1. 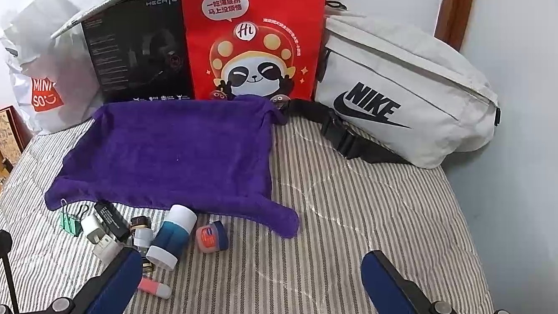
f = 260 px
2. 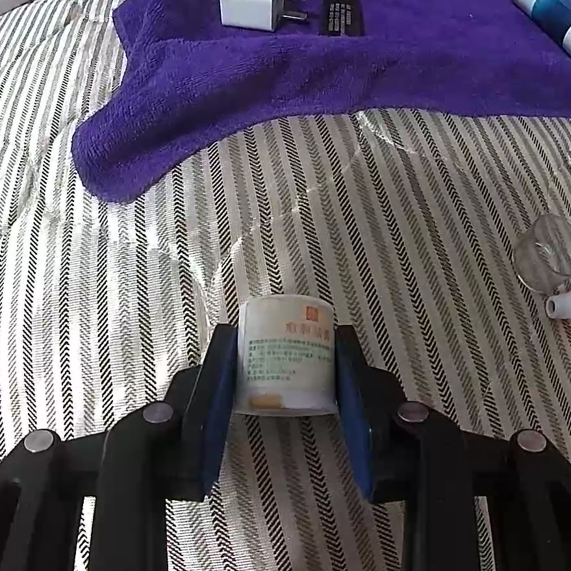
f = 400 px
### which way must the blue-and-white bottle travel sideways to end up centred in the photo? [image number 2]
Left.

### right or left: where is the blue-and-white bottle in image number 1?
Left.

